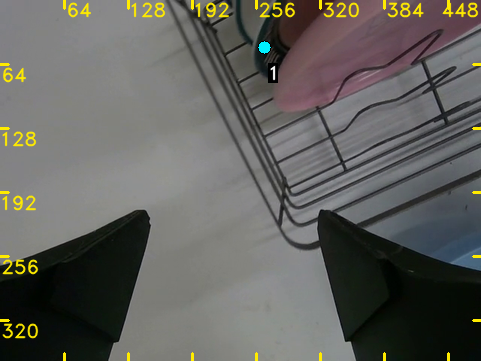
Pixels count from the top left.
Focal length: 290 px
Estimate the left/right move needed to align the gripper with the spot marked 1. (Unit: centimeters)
2.2 to the right
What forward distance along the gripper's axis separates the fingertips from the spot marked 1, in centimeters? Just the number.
11.9
